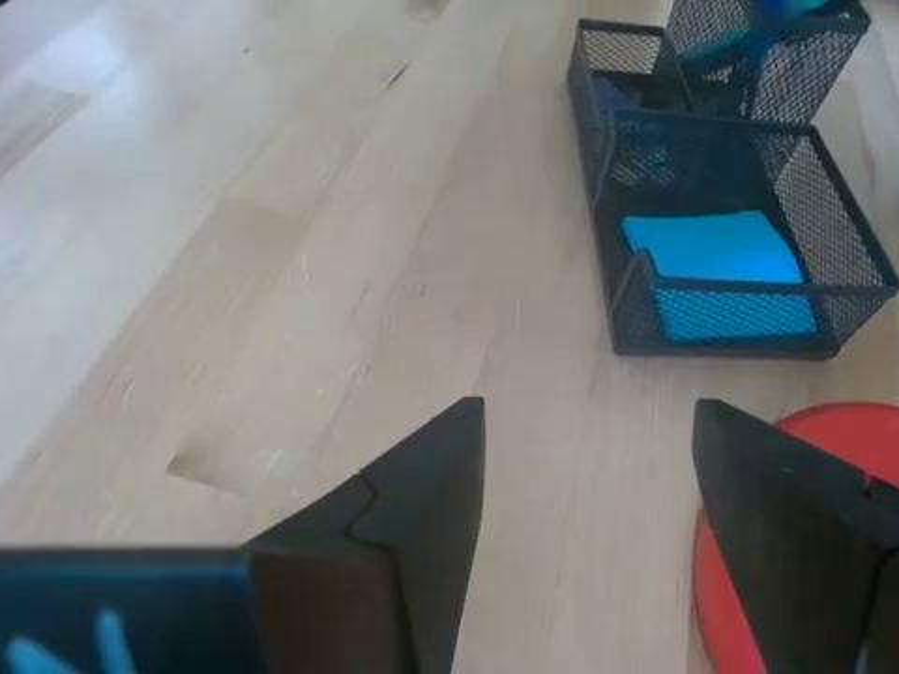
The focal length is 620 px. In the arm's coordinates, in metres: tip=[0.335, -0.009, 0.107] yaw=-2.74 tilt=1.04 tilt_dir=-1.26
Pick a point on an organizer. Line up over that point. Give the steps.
Organizer: pixel (688, 175)
Going straight down, the gripper lands at: (494, 615)
Error right in the image ≈ 0.094 m
Error up in the image ≈ 0.219 m
Image right, in the arm's axes = (cos(yaw), sin(yaw)) = (cos(-2.74), sin(-2.74)) = (-0.920, -0.391)
Image up, in the arm's axes = (-sin(yaw), cos(yaw)) = (0.391, -0.920)
Move = error right × image right + error up × image up = 0.094 × (-0.920, -0.391) + 0.219 × (0.391, -0.920) = (-0.001, -0.238) m
Target = tip + move = (0.335, -0.009) + (-0.001, -0.238) = (0.334, -0.247) m
Distance to move = √((-0.001)² + (-0.238)²) = 0.238 m
Lined up to begin with (within 0.02 m)? 0.238 ≥ 0.02, so no
